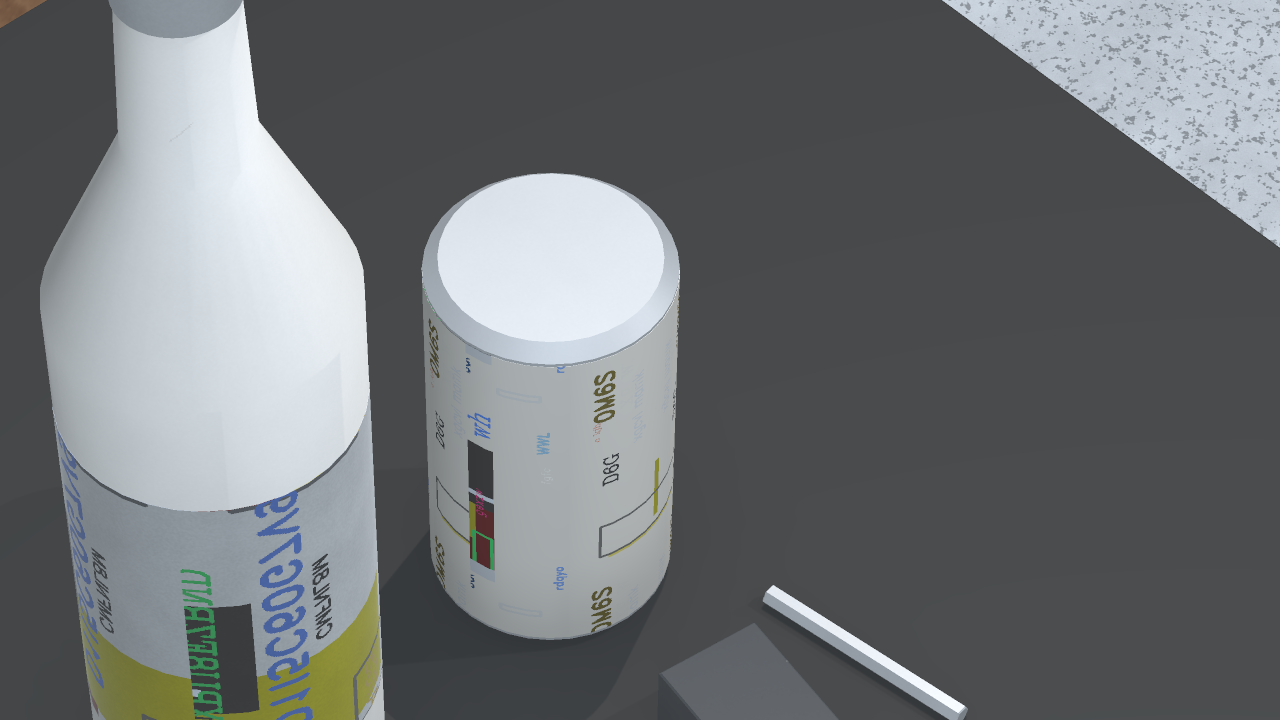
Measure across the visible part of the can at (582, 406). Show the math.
Physical size ~ 6.5 cm
Endpoints: (426, 406), (675, 406)
Size in pixels = 675 - 426 = 249 px
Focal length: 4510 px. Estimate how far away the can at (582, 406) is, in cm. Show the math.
Distance = focal length * physical size / size in pixels = 4510 * 6.5 / 249 = 117.7 cm
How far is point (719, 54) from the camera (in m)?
1.371
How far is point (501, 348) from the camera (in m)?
1.135
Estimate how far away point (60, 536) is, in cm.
124.5
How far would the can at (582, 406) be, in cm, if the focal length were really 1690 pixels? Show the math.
Distance = focal length * physical size / size in pixels = 1690 * 6.5 / 249 = 44.1 cm
